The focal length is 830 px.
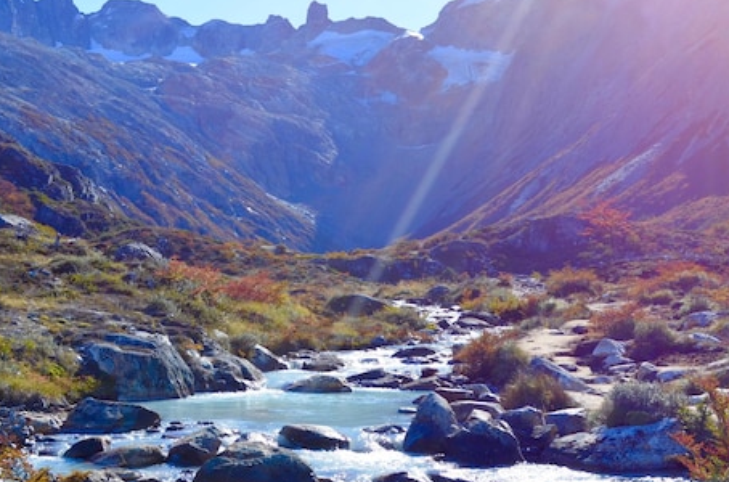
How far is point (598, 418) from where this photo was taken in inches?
673

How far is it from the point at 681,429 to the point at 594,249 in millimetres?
56770

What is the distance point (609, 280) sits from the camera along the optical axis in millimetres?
57130

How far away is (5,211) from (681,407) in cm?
5877

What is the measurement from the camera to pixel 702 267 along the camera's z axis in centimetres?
5191

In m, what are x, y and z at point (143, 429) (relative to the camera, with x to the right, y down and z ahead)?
(-4.96, 4.23, 18.73)

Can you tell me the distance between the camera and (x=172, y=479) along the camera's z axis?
1476cm

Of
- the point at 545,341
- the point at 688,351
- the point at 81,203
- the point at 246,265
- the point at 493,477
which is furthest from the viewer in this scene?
the point at 81,203

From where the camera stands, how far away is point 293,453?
15.3m

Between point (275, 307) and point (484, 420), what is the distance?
24.1m

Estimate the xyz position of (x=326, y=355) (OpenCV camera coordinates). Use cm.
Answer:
(-144, 437, 3176)

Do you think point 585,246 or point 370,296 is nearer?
point 370,296

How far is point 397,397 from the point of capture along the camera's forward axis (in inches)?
945

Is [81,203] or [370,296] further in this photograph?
[81,203]

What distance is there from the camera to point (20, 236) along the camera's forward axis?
42.3m

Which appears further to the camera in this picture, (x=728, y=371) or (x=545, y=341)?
(x=545, y=341)

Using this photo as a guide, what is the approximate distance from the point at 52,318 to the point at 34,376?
18.4 feet

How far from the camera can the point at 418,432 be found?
17544mm

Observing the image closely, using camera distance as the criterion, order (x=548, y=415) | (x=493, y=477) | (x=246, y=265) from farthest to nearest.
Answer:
(x=246, y=265) → (x=548, y=415) → (x=493, y=477)

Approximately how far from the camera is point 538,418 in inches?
713

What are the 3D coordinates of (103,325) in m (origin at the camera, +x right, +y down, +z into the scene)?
(-8.33, 2.69, 26.55)

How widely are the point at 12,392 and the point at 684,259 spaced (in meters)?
48.0

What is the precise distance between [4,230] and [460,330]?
24.2 meters
